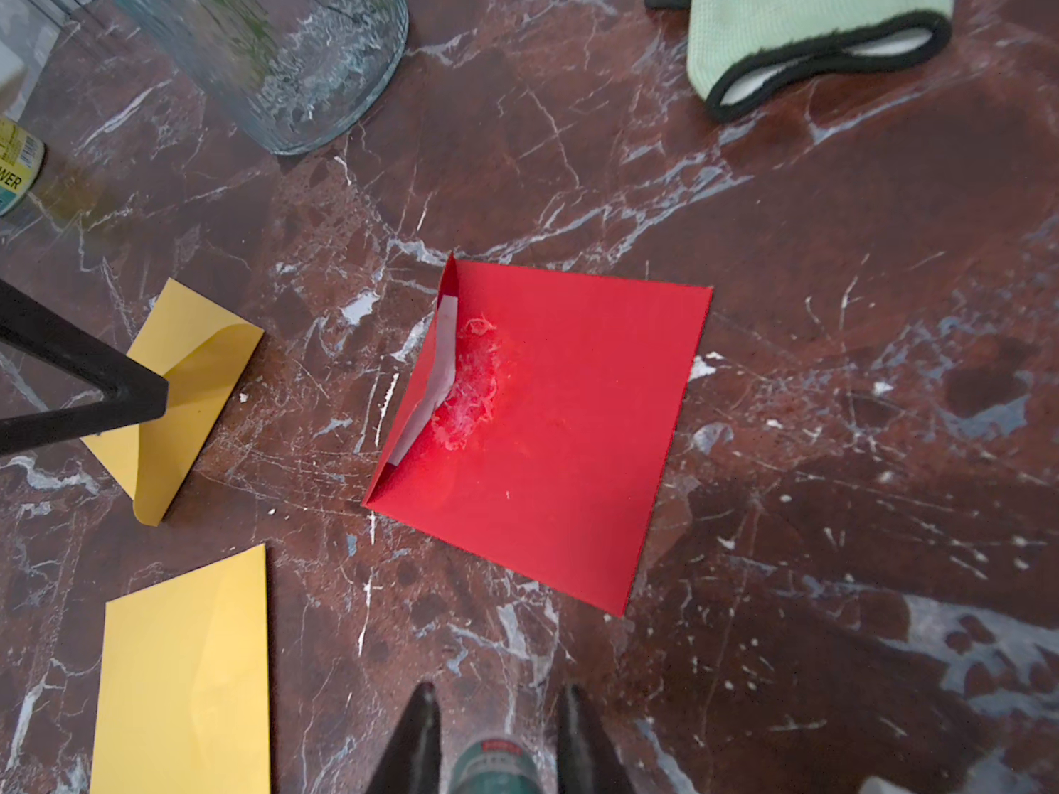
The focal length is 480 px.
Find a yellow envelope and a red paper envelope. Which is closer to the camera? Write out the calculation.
Yellow envelope: pixel (181, 723), depth ≈ 20.9 cm
Red paper envelope: pixel (523, 457), depth ≈ 17.9 cm
Compare the depths: 17.9 < 20.9
Answer: red paper envelope
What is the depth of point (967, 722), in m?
0.117
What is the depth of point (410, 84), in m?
0.269
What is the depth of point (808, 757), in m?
0.127
